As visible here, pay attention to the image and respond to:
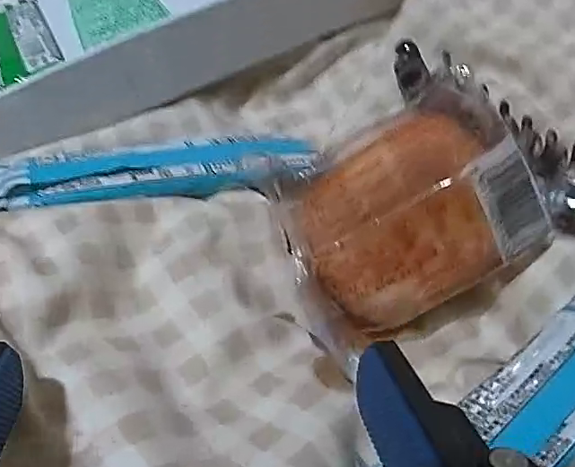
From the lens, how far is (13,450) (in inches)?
3.90

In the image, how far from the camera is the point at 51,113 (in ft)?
0.645

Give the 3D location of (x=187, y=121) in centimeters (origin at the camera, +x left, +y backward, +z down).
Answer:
(4.2, -22.6, -4.7)

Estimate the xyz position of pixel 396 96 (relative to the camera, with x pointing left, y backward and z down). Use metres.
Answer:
(-0.050, -0.240, -0.061)

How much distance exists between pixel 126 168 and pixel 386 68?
0.424 feet

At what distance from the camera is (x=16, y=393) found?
0.100 meters

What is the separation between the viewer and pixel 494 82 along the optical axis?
222 mm

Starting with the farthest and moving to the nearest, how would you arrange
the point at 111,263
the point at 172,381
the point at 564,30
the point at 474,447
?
the point at 564,30 > the point at 111,263 > the point at 172,381 > the point at 474,447

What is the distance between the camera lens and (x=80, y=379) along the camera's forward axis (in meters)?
0.118

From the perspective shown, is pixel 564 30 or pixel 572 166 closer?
pixel 572 166

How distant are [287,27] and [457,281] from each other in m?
0.136

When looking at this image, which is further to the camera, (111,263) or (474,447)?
(111,263)

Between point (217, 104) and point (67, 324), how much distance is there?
13.7 centimetres

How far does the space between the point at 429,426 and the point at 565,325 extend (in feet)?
0.243

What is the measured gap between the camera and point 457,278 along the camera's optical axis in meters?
0.167

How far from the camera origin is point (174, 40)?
0.678ft

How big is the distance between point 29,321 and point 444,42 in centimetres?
20.7

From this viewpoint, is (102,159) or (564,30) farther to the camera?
(564,30)

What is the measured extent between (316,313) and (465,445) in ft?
0.302

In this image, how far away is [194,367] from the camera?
0.137 meters

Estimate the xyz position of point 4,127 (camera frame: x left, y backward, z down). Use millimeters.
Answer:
(107, -188, -40)

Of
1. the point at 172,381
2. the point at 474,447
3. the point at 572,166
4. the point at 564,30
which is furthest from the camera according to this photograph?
the point at 564,30

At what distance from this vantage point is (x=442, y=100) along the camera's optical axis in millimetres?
178
